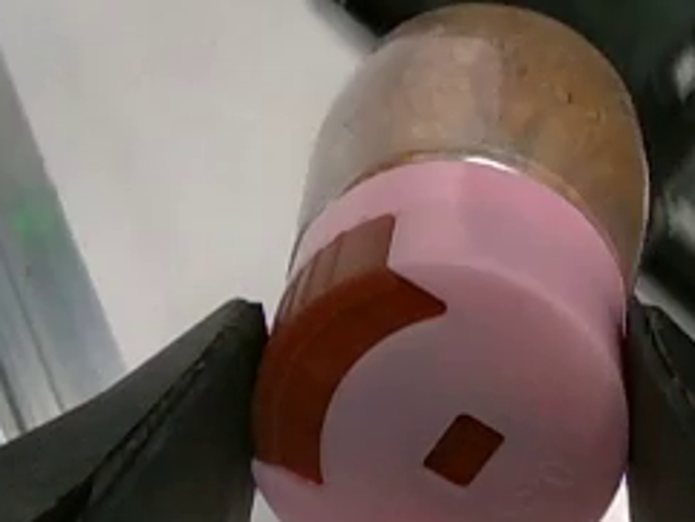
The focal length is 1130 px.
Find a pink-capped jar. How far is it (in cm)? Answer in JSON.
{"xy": [439, 413], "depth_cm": 13.3}
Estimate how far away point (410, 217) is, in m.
0.137
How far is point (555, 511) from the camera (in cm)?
13.8
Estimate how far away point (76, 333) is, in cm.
38.3
